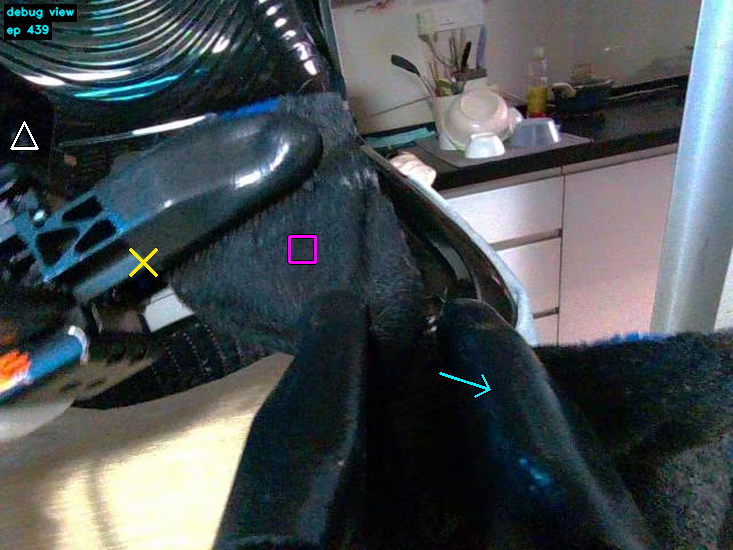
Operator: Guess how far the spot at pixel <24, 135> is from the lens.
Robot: 163 mm
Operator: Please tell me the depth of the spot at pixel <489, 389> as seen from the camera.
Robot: 66 mm
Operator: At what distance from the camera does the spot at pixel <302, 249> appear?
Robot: 110 mm
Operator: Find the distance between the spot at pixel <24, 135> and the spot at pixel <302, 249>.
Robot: 125 mm
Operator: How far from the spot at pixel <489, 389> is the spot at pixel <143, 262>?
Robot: 98 mm
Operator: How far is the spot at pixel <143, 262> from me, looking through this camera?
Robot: 123 mm
